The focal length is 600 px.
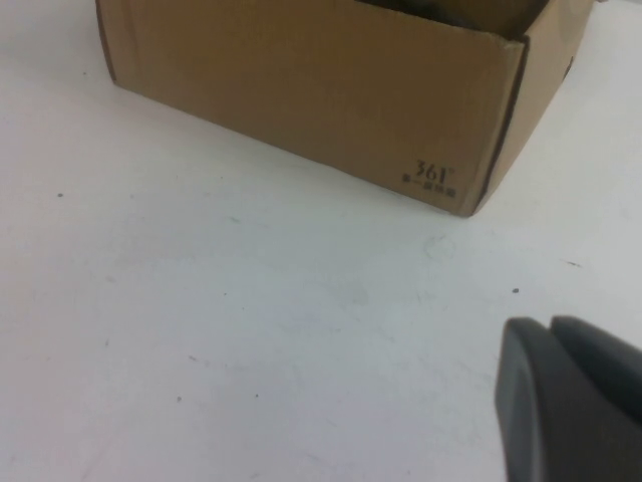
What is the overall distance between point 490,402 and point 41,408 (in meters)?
0.22

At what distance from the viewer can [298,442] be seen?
0.954 ft

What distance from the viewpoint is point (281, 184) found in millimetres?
431

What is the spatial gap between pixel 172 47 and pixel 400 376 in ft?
0.97

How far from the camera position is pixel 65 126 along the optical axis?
47.2 cm

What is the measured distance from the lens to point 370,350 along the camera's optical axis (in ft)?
1.08

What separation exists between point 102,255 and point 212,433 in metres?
0.14

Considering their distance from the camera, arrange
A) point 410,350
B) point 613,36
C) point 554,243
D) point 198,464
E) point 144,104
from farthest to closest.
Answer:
point 613,36, point 144,104, point 554,243, point 410,350, point 198,464

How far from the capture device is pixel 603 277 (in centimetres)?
37.7

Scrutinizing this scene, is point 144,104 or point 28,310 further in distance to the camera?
point 144,104

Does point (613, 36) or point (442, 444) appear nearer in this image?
point (442, 444)

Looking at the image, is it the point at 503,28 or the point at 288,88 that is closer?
the point at 288,88

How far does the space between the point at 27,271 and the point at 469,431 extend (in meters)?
0.27

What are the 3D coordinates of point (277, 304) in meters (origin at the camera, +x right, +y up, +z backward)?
(-0.020, -0.033, -0.351)

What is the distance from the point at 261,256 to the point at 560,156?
0.826 feet

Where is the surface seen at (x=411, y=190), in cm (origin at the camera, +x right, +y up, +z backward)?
(7.0, 4.0, -42.1)

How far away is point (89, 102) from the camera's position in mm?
497

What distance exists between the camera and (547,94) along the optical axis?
475 mm

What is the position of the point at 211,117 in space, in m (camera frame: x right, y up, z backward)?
(-0.080, 0.103, -0.481)

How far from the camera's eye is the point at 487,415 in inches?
12.02

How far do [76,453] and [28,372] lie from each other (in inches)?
2.25

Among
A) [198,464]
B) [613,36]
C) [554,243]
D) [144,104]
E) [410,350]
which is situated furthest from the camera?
[613,36]

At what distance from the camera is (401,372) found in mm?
321
